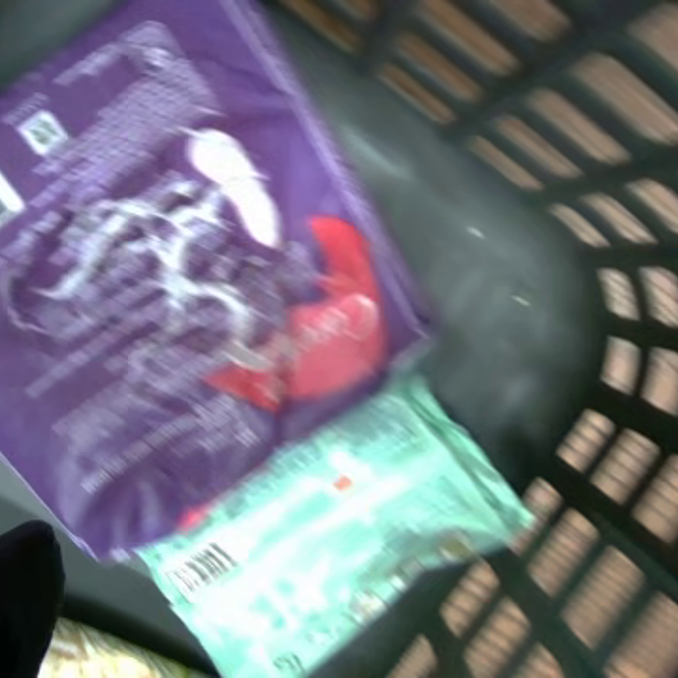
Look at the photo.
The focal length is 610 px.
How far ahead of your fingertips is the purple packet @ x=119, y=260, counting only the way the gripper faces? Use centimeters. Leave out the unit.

7.3

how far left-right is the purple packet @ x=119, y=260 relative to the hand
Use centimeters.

left 6.2

